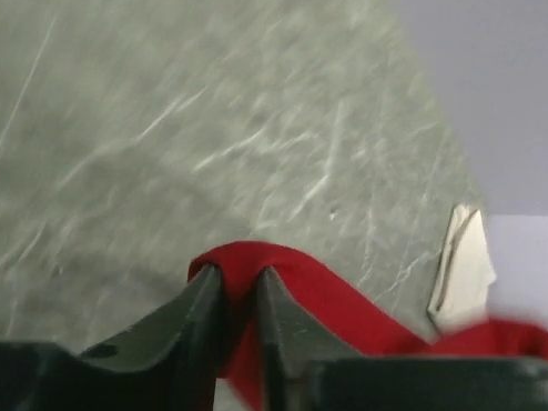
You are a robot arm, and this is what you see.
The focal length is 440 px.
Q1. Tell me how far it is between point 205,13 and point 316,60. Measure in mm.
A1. Looks like 147 millimeters.

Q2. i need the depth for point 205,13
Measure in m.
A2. Roughly 0.322 meters from the viewpoint.

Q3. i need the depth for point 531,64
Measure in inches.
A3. About 23.2 inches.

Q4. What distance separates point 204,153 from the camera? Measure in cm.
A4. It's roughly 32.3 centimeters from the lens.

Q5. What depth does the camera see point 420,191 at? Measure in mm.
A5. The camera is 663 millimeters from point 420,191.

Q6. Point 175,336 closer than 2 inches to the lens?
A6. no

